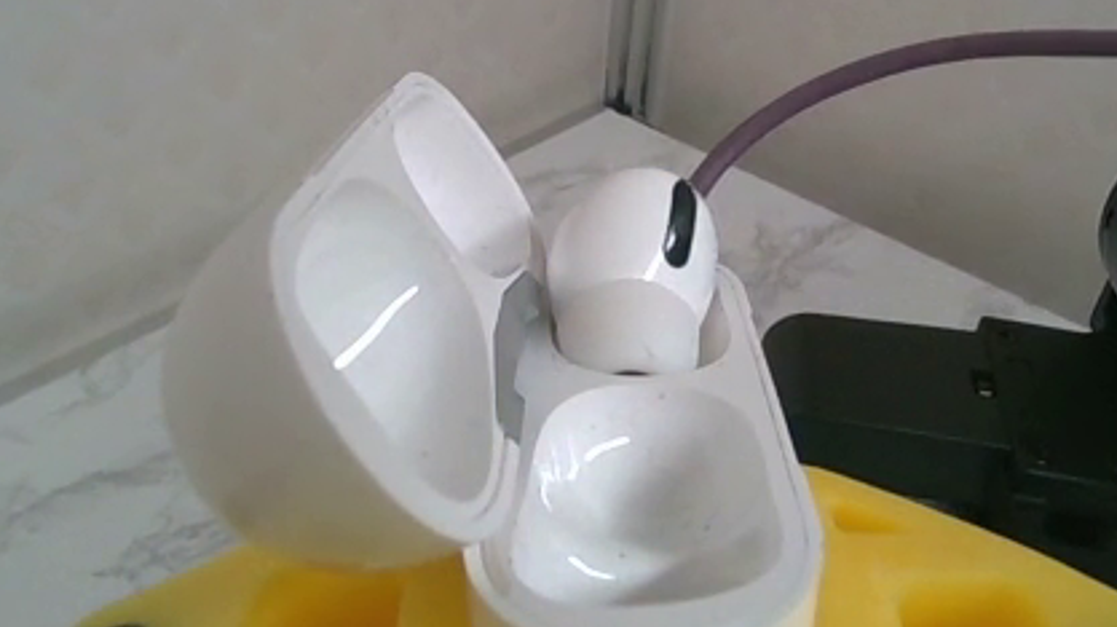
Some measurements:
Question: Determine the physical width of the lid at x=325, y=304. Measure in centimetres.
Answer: 2.3 cm

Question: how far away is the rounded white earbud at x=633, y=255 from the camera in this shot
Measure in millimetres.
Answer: 88 mm

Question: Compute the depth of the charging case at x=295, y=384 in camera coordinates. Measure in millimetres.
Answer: 55 mm

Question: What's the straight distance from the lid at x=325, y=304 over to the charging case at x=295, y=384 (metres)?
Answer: 0.008 m

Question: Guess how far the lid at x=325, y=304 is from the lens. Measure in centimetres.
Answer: 6.2 cm

